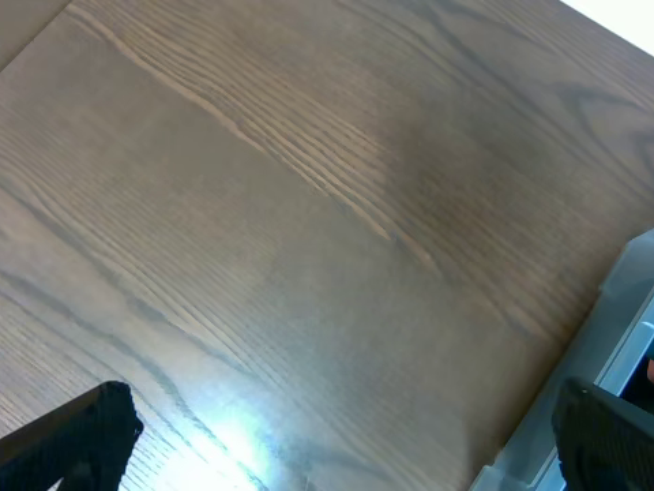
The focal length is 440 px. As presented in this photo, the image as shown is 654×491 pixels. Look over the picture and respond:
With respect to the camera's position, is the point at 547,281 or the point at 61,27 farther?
the point at 61,27

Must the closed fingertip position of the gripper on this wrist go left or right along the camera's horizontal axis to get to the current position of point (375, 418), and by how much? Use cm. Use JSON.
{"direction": "right", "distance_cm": 4.5}

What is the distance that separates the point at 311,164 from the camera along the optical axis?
0.465m

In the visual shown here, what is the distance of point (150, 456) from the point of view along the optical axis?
408 mm

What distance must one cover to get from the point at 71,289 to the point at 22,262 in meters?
0.060

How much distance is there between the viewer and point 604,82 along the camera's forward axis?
48.2 centimetres

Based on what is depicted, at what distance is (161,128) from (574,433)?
48.1 centimetres

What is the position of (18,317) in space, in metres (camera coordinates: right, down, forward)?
(-0.304, 0.070, 0.436)

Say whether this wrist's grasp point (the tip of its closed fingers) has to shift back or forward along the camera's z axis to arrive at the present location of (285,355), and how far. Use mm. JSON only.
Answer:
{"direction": "forward", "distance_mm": 330}

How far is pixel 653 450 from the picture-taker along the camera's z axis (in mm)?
64

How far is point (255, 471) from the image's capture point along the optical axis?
1.327 ft

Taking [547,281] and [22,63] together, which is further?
[22,63]

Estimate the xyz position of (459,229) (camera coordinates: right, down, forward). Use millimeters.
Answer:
(135, -16, 449)

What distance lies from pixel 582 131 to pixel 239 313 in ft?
1.344

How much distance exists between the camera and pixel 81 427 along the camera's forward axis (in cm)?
8.1

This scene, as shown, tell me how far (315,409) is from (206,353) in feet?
0.384

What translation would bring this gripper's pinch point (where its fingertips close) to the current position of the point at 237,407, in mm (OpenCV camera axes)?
(-85, 118, 321)

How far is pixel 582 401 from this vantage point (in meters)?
0.080

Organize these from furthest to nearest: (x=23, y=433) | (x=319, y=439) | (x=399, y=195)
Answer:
1. (x=399, y=195)
2. (x=319, y=439)
3. (x=23, y=433)

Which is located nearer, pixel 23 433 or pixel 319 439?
pixel 23 433

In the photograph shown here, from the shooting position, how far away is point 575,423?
81mm

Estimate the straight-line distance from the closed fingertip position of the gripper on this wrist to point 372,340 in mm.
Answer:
340

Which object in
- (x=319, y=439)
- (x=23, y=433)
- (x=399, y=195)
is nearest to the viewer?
(x=23, y=433)

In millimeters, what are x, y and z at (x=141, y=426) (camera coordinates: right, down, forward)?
(-172, 167, 408)

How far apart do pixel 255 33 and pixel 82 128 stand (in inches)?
8.50

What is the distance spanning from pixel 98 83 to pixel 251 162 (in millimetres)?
196

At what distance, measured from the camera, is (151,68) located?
0.491 m
